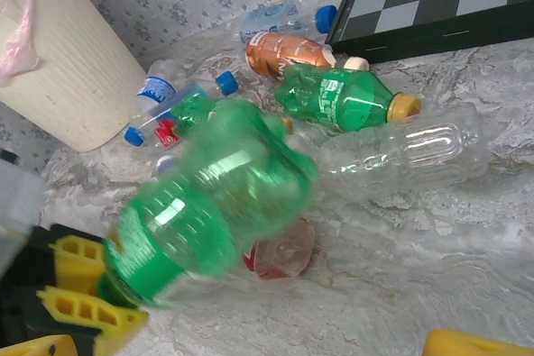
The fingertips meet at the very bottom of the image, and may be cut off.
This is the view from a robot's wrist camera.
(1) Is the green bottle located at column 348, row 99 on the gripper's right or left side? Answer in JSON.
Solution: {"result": "right"}
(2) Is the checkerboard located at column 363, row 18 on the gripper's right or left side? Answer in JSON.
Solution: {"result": "right"}
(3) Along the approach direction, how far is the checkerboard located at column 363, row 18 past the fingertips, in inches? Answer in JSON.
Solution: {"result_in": 15.8}
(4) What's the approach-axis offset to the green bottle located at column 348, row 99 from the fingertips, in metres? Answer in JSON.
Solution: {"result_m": 0.285}
